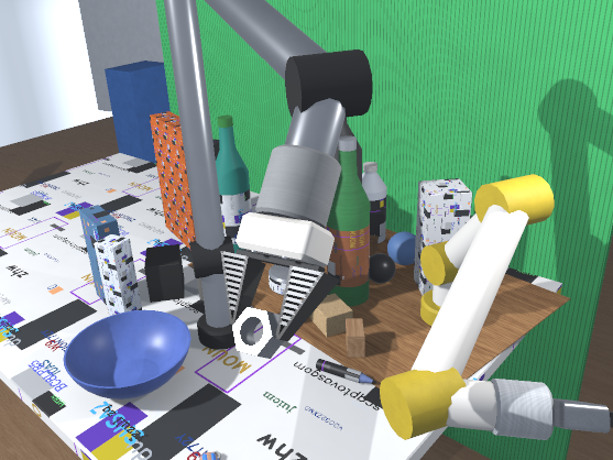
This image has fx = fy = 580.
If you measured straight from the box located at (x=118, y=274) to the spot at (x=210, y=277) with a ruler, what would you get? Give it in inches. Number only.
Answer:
6.1
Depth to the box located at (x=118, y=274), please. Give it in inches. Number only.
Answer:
36.3
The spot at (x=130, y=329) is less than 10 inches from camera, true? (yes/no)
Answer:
no
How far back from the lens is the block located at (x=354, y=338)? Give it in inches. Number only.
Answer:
35.9
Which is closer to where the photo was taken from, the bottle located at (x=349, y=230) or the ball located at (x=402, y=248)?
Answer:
bottle
